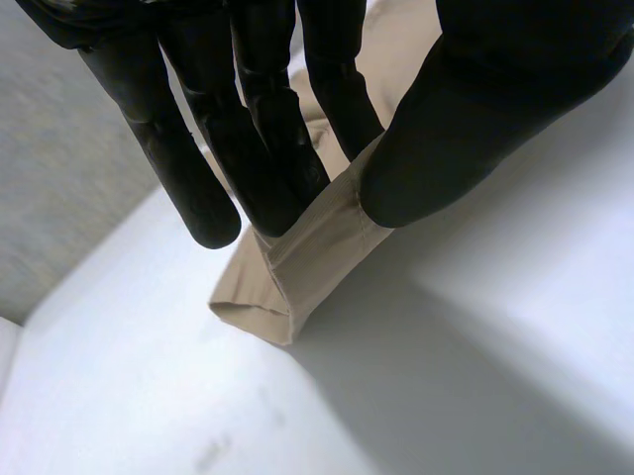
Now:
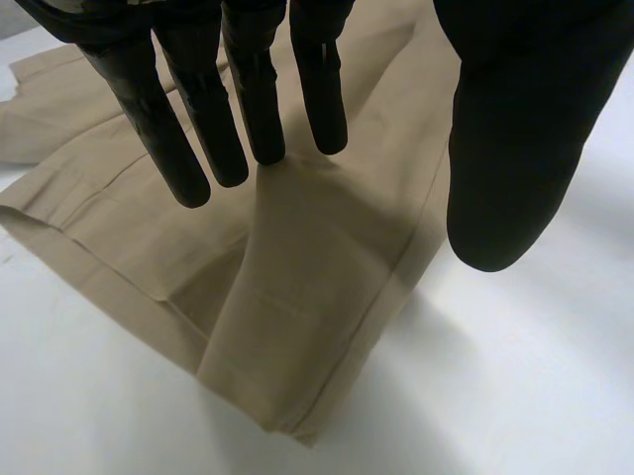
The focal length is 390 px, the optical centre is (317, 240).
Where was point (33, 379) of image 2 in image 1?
out of view
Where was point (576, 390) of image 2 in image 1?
out of view
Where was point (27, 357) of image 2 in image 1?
out of view
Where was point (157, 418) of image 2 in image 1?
out of view
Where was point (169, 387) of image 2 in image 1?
out of view
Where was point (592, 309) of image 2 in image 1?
out of view
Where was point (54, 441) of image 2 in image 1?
out of view
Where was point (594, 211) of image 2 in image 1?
out of view
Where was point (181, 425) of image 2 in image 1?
out of view
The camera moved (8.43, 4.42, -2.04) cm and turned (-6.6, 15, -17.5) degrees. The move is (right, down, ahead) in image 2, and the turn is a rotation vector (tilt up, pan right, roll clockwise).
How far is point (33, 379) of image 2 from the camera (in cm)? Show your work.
Same point in image 1: out of view, so can't triangulate
Depth by eye ~ 17.8 cm
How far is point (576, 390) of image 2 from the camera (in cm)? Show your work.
Same point in image 1: out of view, so can't triangulate
Depth by eye ~ 16.0 cm
